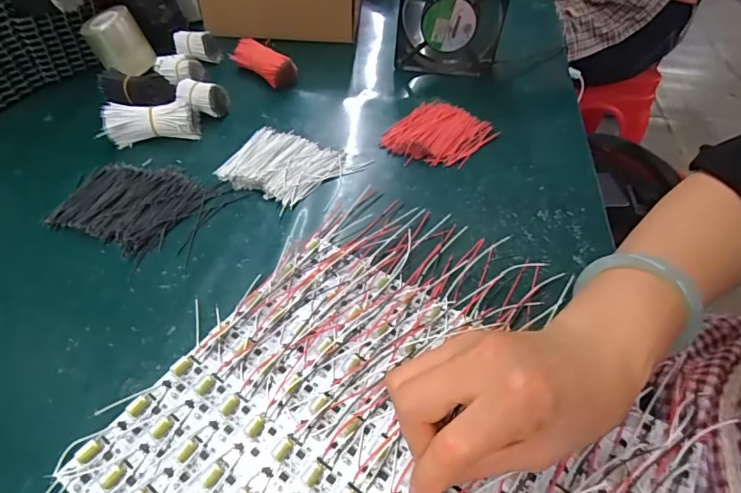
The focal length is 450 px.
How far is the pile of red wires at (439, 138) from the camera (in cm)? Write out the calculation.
Edges: (380, 145), (498, 133)
Physical span ≈ 12.4 cm
Span in the image = sqrt((498 - 380)^2 + (145 - 133)^2) = 119 px
Distance from the camera = focal length * physical span / span in the image = 450 * 12.4 / 119 = 46.9 cm
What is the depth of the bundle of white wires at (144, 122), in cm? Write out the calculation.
Edges: (101, 126), (199, 124)
Physical span ≈ 10.2 cm
Span in the image = sqrt((199 - 101)^2 + (126 - 124)^2) = 98 px
Distance from the camera = focal length * physical span / span in the image = 450 * 10.2 / 98 = 46.8 cm
